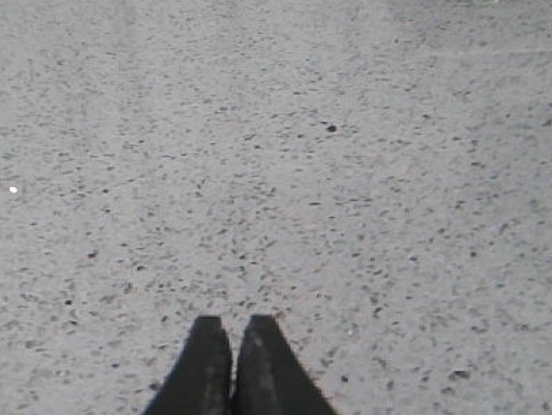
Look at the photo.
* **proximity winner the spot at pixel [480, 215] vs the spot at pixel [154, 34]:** The spot at pixel [480, 215].
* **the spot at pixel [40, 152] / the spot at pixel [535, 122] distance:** 18.7 cm.
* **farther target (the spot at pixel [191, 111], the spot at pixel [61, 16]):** The spot at pixel [61, 16].
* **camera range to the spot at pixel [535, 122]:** 26.2 cm.
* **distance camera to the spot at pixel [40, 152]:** 26.4 cm.
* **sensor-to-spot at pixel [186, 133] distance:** 26.8 cm.
